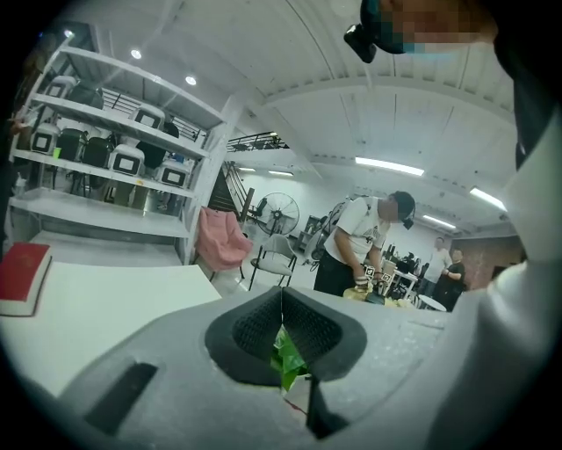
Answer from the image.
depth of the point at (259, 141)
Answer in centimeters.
551.9 centimeters

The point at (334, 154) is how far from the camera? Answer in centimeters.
302.5 centimeters

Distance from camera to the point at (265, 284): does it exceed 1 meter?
yes

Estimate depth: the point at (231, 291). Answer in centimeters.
155.6 centimeters

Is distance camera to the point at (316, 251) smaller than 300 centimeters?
yes

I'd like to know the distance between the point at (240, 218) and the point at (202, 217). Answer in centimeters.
339.1 centimeters

